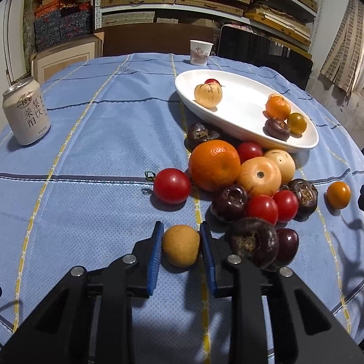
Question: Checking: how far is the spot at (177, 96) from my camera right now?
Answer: Its depth is about 10.8 inches.

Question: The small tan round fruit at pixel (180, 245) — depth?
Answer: Roughly 4.0 inches from the viewpoint.

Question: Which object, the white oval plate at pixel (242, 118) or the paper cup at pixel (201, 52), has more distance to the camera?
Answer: I think the paper cup.

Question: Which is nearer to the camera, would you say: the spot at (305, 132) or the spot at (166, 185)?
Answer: The spot at (166, 185), I think.

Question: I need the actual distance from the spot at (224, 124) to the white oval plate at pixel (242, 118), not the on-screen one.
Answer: approx 3.6 inches

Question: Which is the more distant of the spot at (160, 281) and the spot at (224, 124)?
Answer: The spot at (224, 124) is more distant.

